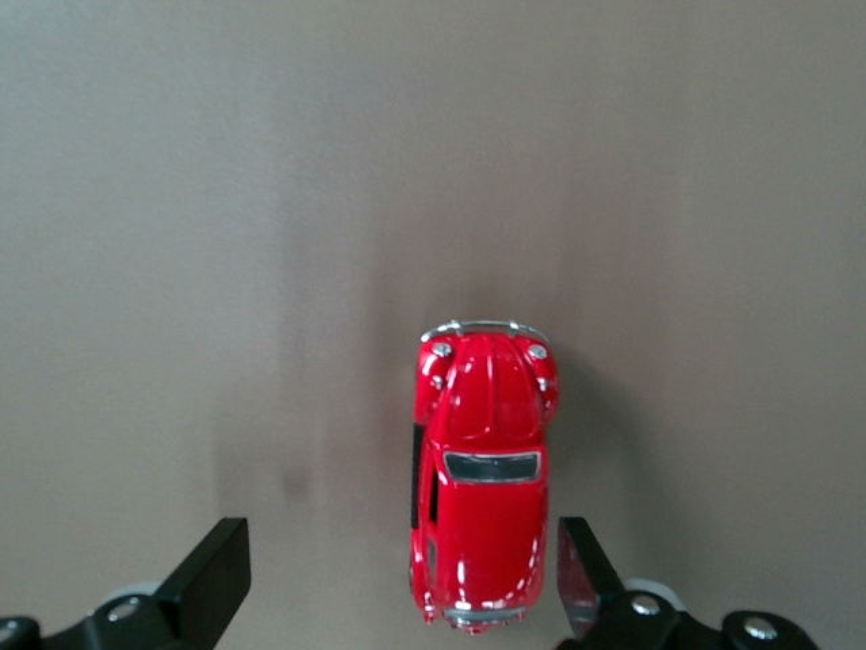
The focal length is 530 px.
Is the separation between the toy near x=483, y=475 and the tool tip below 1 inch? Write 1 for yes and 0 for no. 0
